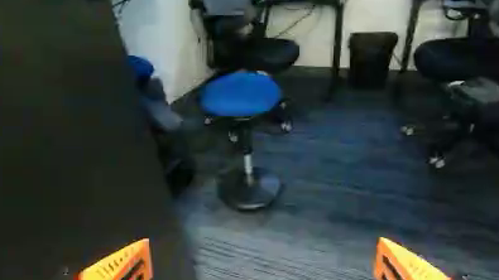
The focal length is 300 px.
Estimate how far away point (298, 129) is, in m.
2.110
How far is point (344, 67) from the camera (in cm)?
284.8
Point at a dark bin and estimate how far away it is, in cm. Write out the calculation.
Pixel: (369, 47)
Edges: (350, 61), (389, 61)
Size in pixels = 389 - 350 = 39 px
Physical size ≈ 31.6 cm
Depth = focal length × physical size / size in pixels = 300 × 31.6 / 39 = 243.1 cm
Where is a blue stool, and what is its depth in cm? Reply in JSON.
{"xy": [238, 97], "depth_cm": 117.8}
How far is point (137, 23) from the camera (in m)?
2.060
